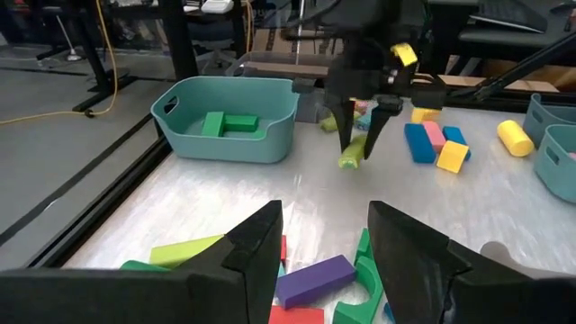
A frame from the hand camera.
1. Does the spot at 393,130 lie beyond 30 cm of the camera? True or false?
true
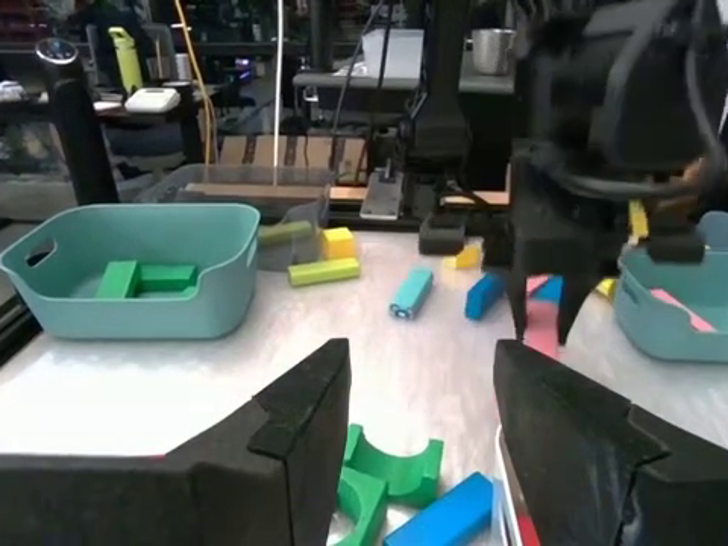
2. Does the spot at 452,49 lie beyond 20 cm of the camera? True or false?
true
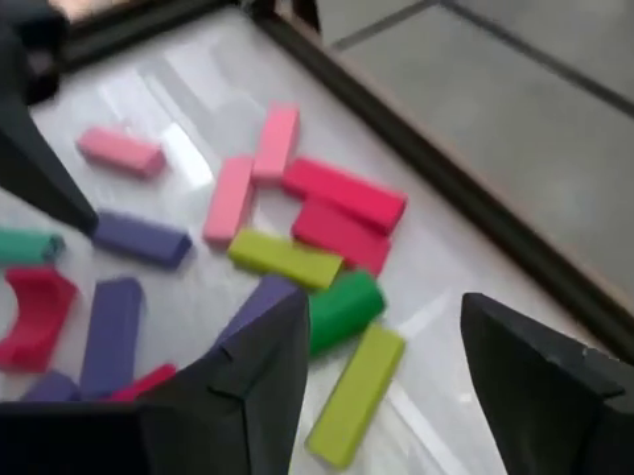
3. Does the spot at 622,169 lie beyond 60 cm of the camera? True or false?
true
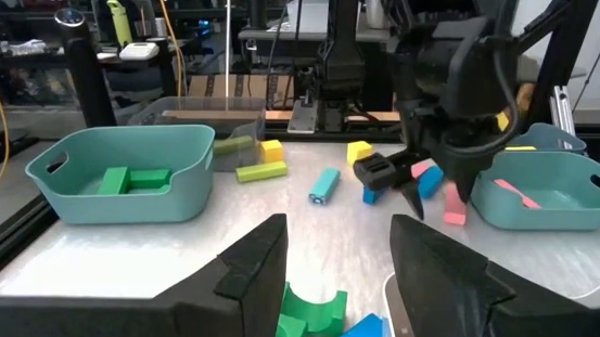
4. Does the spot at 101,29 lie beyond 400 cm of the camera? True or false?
false
